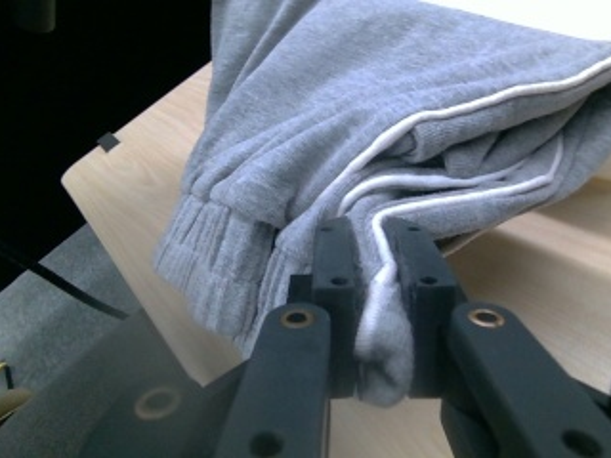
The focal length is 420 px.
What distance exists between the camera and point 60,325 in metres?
1.415

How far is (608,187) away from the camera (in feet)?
0.743

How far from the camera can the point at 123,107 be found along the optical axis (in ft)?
3.991

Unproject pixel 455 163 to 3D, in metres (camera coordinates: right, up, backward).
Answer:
(0.049, 0.022, -0.132)

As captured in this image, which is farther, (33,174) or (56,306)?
(56,306)

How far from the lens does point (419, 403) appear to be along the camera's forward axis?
19.5 centimetres

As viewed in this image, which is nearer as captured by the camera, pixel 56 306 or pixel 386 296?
pixel 386 296

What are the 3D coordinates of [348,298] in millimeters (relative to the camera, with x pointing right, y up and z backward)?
(9, -14, -81)

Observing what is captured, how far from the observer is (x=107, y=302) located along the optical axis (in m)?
1.383

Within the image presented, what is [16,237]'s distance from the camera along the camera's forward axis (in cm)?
132.9

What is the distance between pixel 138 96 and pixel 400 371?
4.269 ft

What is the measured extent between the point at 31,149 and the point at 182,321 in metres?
1.164

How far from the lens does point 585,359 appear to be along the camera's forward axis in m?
0.178

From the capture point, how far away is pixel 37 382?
1.285 metres

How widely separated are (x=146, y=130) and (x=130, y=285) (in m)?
0.249

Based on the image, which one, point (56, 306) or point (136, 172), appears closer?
point (136, 172)

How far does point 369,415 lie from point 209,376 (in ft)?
0.340

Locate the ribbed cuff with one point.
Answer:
(214, 258)
